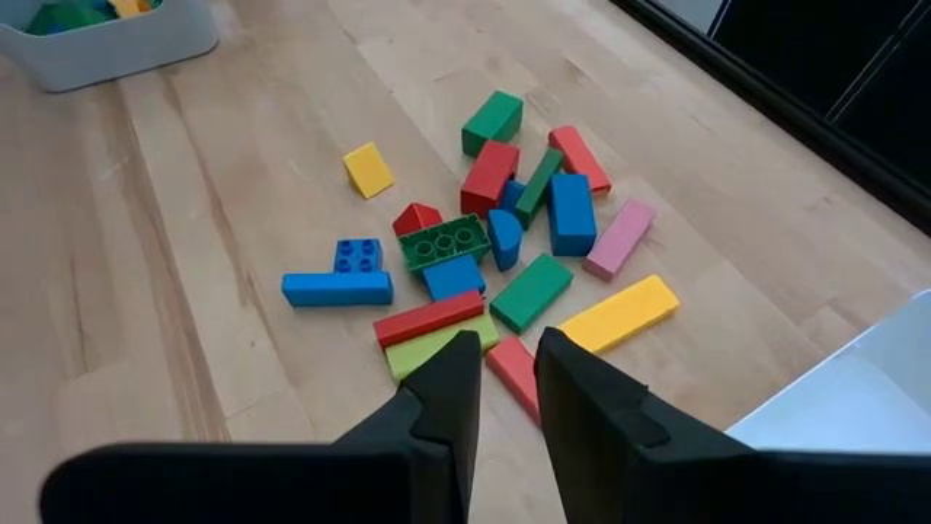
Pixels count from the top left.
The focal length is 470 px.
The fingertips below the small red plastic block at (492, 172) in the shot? Yes.
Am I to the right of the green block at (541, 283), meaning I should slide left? No.
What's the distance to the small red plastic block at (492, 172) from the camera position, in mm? 381 mm.
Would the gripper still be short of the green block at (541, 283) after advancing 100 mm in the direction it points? Yes.
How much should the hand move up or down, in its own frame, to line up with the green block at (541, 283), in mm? Down 79 mm.
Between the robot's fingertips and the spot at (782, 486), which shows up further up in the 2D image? The robot's fingertips.
